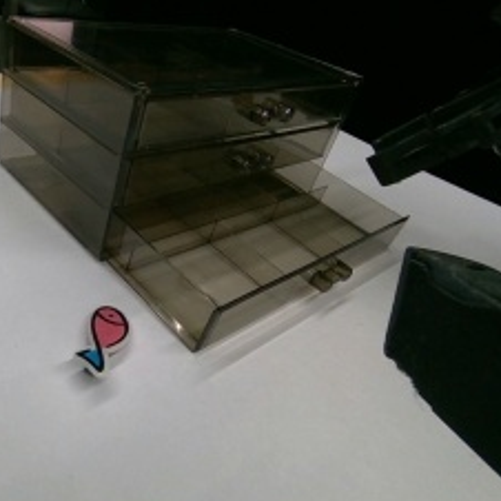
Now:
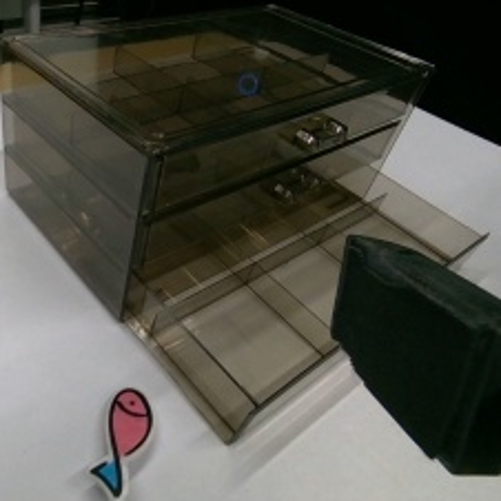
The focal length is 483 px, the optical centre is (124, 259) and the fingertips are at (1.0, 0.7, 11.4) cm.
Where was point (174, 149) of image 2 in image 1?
[155, 95]
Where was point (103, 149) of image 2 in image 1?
[91, 105]
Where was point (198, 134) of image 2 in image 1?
[175, 86]
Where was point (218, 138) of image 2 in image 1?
[192, 94]
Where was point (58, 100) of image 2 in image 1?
[56, 69]
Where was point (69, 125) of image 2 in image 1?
[64, 89]
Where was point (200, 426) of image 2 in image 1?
[170, 338]
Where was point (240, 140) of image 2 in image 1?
[207, 107]
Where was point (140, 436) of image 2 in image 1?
[118, 336]
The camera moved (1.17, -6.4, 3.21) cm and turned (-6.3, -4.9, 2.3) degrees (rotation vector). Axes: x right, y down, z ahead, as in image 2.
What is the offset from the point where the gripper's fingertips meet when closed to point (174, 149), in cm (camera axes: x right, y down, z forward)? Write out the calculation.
Same point in image 1: (155, 95)
Lens distortion: small
With the camera's turn undone = (155, 95) rotated by (6.3, 4.9, -2.3) degrees = (191, 29)
Disparity in y = 29 - 149 = -120 px
Pixels from centre = 29 - 259 = -230 px
Depth = (focal length · move down - pixels from centre · move ahead) / disparity = (483 · (-6.4) - (-230) · 3.21) / (-120) = (-3091.2 - (-738.3)) / (-120) = -2352.9 / (-120) = 19.6 cm
Right of the camera = (x - centre x) · depth / focal length = (174 - 124) · 19.6 / 483 = 2.0 cm
Down from the camera = (y - centre y) · depth / focal length = (149 - 259) · 19.6 / 483 = -4.5 cm
From the fingertips = (right, down, depth) - fingertips = (2.0, -4.5, 19.6) - (1.0, 0.7, 11.4) = (1.0, -5.2, 8.2) cm
If I closed now, would that point be between the fingertips? no
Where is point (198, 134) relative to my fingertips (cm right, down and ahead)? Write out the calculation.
Same point in image 1: (175, 86)
Lens distortion: small
With the camera's turn undone = (175, 86) rotated by (6.3, 4.9, -2.3) degrees = (212, 18)
Disparity in y = 18 - 134 = -116 px
Pixels from centre = 18 - 259 = -241 px
Depth = (focal length · move down - pixels from centre · move ahead) / disparity = (483 · (-6.4) - (-241) · 3.21) / (-116) = (-3091.2 - (-773.61)) / (-116) = -2317.59 / (-116) = 20.0 cm
Right of the camera = (x - centre x) · depth / focal length = (198 - 124) · 20.0 / 483 = 3.1 cm
Down from the camera = (y - centre y) · depth / focal length = (134 - 259) · 20.0 / 483 = -5.2 cm
From the fingertips = (right, down, depth) - fingertips = (3.1, -5.2, 20.0) - (1.0, 0.7, 11.4) = (2.1, -5.9, 8.6) cm
If I closed now, would that point be between the fingertips? no
